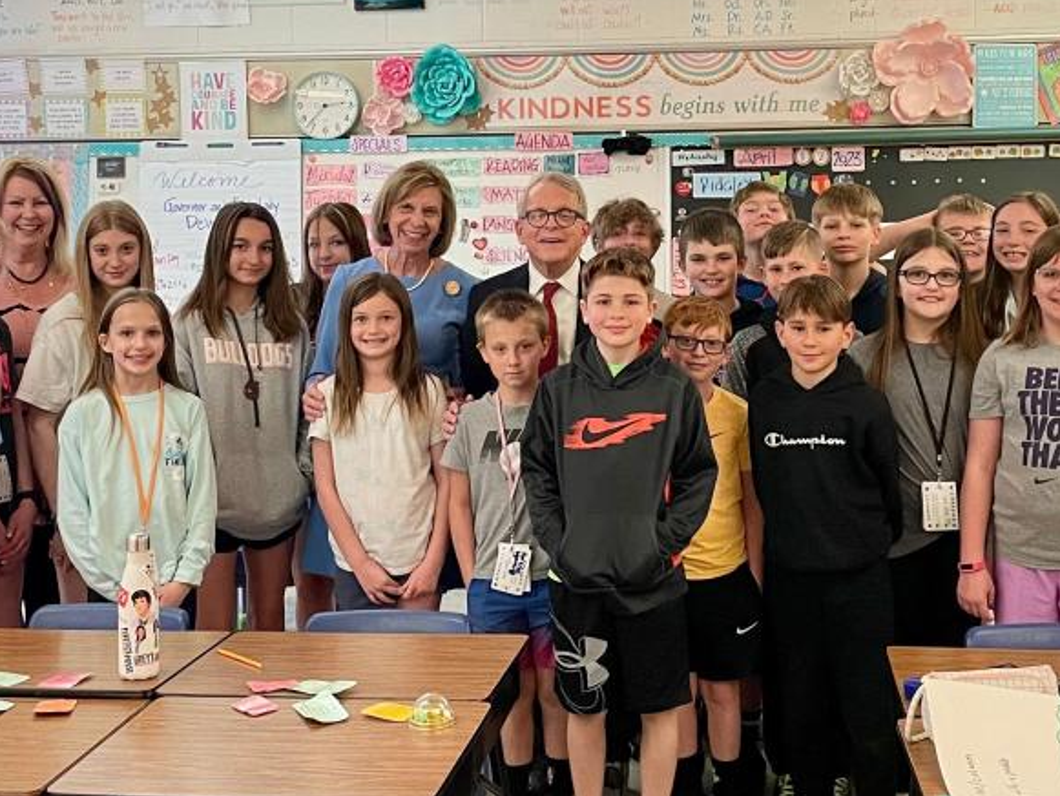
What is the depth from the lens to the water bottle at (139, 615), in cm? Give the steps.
Edge pixels: (137, 532), (139, 680)
True span parallel to the image plane ≈ 27.8 cm
Apparent span = √((139 - 137)² + (680 - 532)²) = 148 px
Focal length ≈ 1370 px
Distance = focal length × true span / apparent span = 1370 × 27.8 / 148 = 257.3 cm
